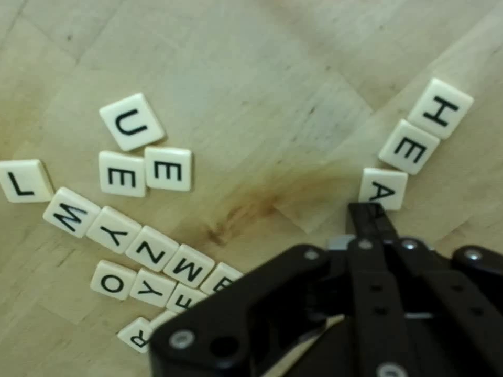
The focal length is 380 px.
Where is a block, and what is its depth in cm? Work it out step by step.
Pixel: (129, 117)
Edge pixels: (119, 100), (144, 145)
Span in the image = √((144 − 119)² + (145 − 100)²) = 51 px
Physical span ≈ 1.9 cm
Distance = focal length × physical span ÷ span in the image = 380 × 1.9 ÷ 51 = 14.2 cm
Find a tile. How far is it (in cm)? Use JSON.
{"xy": [443, 105], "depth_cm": 15.1}
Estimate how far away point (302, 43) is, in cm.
14.1
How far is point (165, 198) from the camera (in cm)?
17.2
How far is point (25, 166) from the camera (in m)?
0.160
